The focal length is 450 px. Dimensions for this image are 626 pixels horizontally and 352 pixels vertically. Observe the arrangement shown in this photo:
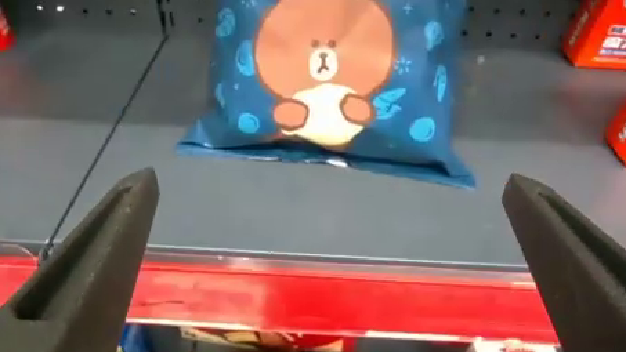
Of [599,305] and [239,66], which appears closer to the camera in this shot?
[599,305]

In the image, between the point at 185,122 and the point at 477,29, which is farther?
the point at 477,29

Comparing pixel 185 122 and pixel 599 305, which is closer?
pixel 599 305

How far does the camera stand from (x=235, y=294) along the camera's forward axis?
26.3 centimetres

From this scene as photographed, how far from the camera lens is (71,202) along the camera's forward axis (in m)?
0.29

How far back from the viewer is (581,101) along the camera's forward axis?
1.335 ft

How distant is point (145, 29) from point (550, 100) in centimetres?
40.2

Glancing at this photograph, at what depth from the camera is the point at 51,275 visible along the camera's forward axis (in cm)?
8.1

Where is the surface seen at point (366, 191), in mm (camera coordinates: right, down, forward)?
(36, 11, 308)

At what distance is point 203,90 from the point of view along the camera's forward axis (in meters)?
0.40

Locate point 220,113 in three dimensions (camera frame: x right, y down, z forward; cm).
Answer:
(-6.5, -4.3, 31.7)

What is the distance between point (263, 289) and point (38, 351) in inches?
7.83

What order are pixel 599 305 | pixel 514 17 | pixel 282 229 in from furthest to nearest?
pixel 514 17
pixel 282 229
pixel 599 305

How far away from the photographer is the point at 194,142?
33.3 centimetres

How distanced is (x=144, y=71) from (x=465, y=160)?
292 mm

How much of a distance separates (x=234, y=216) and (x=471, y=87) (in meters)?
0.26

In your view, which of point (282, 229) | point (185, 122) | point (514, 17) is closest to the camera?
point (282, 229)

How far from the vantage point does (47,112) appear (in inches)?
14.38

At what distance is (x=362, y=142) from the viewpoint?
29.9 cm

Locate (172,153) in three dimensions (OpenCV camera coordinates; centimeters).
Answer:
(-10.4, -1.6, 33.0)

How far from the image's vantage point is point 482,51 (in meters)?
0.47

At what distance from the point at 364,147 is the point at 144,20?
1.003 feet

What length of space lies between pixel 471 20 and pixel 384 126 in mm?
245
